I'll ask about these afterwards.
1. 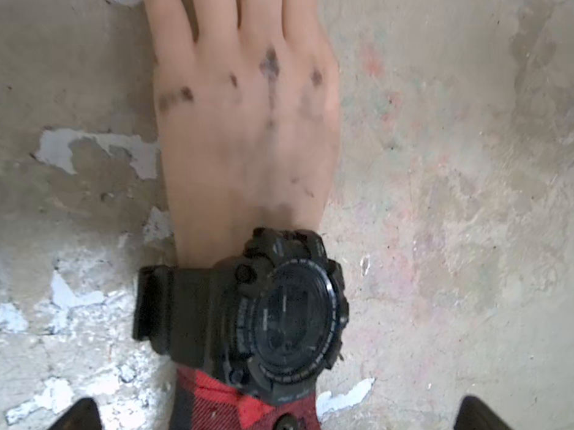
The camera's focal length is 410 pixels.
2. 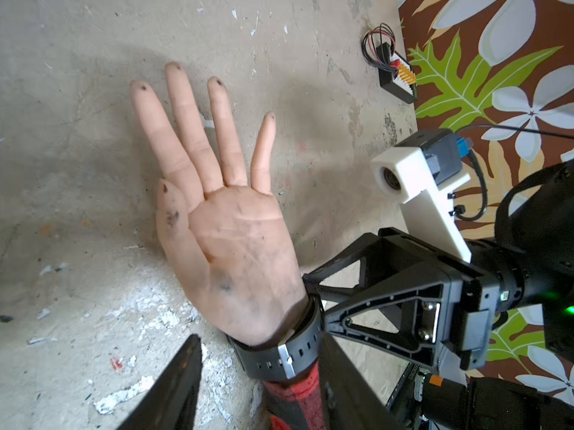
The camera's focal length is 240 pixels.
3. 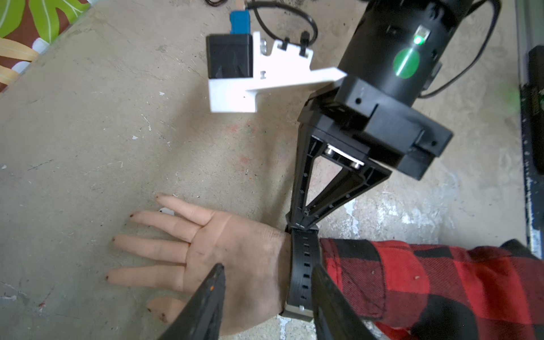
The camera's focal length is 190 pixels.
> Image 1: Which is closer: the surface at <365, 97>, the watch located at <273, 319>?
The watch located at <273, 319> sits closer.
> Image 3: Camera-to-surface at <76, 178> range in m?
Approximately 0.240m.
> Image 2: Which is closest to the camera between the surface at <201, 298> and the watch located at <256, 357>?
Going with the surface at <201, 298>.
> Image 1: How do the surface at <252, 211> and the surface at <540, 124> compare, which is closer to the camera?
The surface at <252, 211>, I think.
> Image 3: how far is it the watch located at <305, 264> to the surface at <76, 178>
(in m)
About 0.293m, straight-line.
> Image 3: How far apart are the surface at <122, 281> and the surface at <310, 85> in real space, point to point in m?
Just about 0.213m.
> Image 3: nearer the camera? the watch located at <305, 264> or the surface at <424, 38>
I'd say the surface at <424, 38>.
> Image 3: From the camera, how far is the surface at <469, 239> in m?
Looks like 0.209m.
